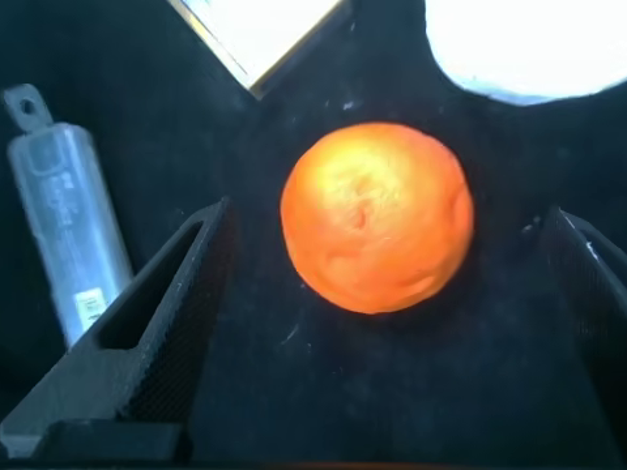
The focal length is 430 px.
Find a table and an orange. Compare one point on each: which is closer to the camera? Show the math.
Table: pixel (490, 391), depth ≈ 19.7 cm
Orange: pixel (379, 217), depth ≈ 13.3 cm
Depths: 13.3 < 19.7
Answer: orange
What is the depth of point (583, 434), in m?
0.19
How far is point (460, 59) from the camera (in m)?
0.17
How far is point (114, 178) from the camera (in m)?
0.22
